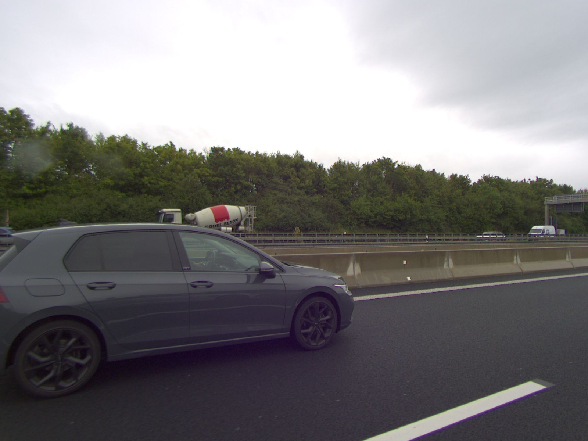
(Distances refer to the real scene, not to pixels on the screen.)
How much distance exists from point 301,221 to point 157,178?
64.3 ft

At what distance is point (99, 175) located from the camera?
42781mm

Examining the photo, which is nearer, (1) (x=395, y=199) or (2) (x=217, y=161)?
(2) (x=217, y=161)

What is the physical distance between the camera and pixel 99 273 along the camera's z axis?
330 centimetres

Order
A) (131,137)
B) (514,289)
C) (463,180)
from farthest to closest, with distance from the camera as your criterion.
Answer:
(463,180), (131,137), (514,289)

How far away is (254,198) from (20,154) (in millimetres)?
27060

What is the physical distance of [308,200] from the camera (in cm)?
5447

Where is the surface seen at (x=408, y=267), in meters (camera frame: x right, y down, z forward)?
(3.09, 1.22, 9.78)

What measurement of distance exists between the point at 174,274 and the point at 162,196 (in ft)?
141

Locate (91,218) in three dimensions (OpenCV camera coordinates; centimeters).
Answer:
(-2121, -24, 3761)

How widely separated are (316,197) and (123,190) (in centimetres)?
2672

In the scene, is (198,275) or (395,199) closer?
(198,275)

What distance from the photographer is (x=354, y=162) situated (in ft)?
212

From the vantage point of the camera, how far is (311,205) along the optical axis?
54.4 metres

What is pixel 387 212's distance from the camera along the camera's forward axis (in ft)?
194

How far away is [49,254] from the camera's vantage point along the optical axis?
319 cm

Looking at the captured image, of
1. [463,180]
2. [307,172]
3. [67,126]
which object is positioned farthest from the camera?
[463,180]

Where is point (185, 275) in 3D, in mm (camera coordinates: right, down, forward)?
(-1096, 534, 3626)

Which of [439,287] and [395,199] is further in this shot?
[395,199]

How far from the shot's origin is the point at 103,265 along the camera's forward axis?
444 cm

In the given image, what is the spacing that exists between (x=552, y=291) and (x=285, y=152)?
180 feet

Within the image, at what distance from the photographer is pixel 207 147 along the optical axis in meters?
51.4

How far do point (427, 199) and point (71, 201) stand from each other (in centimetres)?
5243
